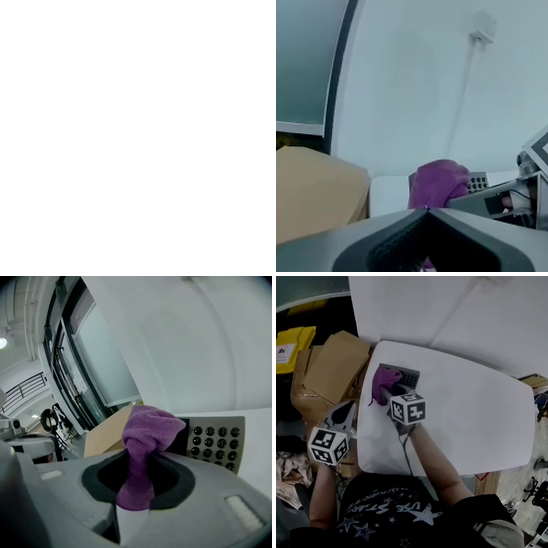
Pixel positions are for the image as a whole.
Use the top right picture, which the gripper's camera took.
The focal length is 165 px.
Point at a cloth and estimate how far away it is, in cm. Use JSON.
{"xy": [438, 182], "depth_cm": 22.4}
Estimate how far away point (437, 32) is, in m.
0.409
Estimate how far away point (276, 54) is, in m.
0.462
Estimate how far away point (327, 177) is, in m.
0.267
